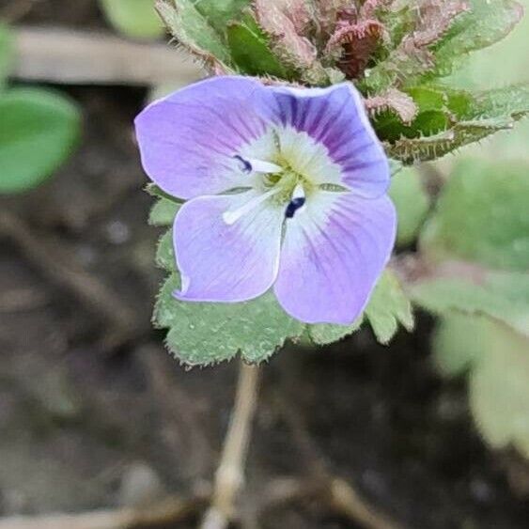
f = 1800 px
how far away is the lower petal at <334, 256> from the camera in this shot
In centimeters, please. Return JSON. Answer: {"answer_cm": 7.2}
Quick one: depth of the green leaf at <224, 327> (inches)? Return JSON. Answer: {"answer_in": 3.0}
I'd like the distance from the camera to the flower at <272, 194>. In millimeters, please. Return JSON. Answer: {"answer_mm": 75}
